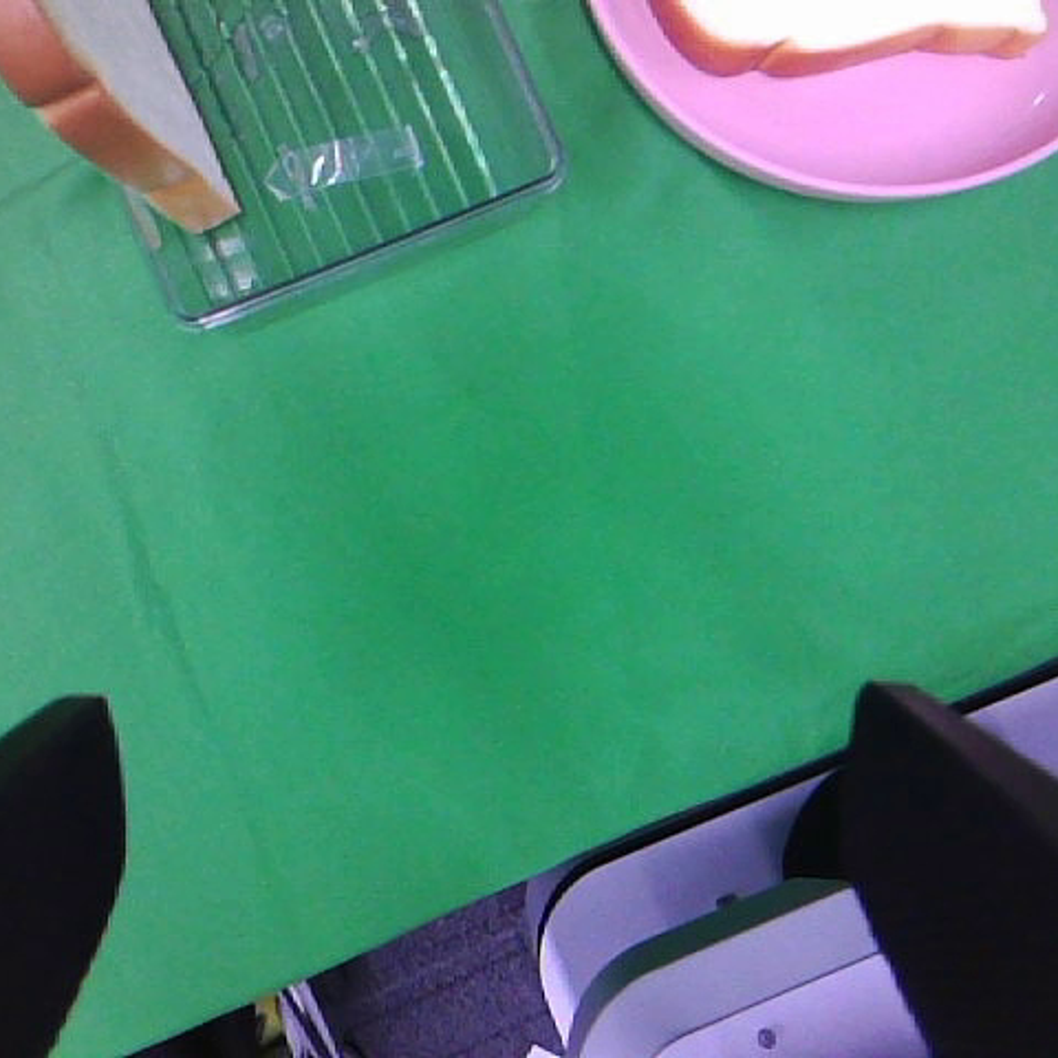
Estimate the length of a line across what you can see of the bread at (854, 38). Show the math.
Real span ≈ 12.9 cm
Opposite edges: (668, 38), (1039, 38)
Apparent span = 1039 − 668 = 371 px
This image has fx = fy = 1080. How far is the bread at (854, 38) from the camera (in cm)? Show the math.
Distance from the camera = focal length × real span / apparent span = 1080 × 12.9 / 371 = 37.6 cm
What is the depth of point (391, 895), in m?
0.374
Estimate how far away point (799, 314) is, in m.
0.392
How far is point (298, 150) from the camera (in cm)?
38.7
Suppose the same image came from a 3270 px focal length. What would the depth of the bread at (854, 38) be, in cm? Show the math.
Distance from the camera = focal length × real span / apparent span = 3270 × 12.9 / 371 = 113.7 cm
